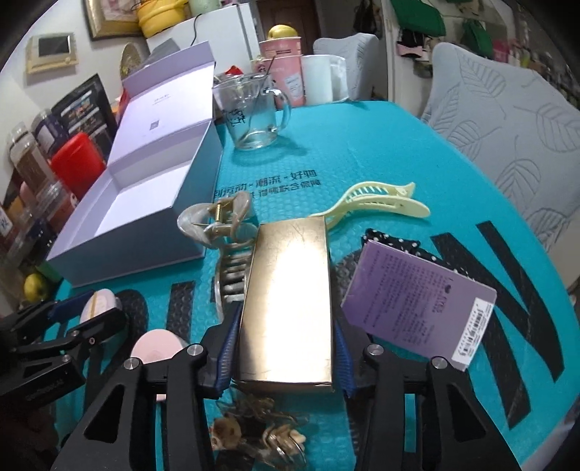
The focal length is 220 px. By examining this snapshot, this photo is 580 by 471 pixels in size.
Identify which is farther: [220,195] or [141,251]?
[220,195]

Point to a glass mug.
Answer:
(254, 112)

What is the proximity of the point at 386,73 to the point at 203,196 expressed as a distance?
2.078 m

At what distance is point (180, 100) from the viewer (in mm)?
305

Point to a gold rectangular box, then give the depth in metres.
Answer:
(290, 301), 0.106 metres

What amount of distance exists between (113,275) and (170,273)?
0.276 ft

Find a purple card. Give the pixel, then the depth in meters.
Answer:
[417,297], 0.104 meters

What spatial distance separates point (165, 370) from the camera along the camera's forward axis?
6.8cm

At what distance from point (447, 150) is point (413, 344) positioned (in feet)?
0.912

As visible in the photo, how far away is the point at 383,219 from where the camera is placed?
0.586 feet

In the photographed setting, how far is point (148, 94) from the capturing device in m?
0.333

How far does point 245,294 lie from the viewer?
0.377ft

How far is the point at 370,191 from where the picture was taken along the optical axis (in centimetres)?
17.9

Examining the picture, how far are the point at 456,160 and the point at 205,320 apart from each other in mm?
336

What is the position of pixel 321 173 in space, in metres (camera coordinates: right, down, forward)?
(0.040, -0.082, 0.236)

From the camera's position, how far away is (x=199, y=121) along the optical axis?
284 mm

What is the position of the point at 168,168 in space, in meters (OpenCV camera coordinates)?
(-0.199, -0.134, 0.325)

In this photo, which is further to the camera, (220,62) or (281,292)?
(220,62)

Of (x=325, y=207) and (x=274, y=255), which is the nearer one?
(x=274, y=255)

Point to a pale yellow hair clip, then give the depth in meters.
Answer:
[377, 203], 0.178 meters

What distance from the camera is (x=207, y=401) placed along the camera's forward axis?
0.109 meters
